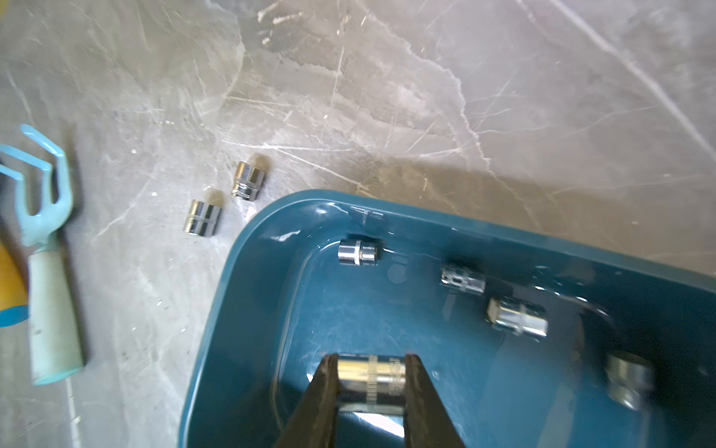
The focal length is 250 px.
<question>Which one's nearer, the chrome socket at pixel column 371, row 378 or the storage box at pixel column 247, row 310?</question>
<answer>chrome socket</answer>
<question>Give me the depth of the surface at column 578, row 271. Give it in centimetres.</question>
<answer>11.7</answer>
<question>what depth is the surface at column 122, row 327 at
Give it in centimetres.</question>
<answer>21.4</answer>
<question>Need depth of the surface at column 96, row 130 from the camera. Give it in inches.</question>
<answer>9.9</answer>
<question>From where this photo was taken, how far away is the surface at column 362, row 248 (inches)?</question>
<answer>6.6</answer>
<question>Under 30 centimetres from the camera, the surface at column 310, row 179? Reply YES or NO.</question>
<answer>YES.</answer>
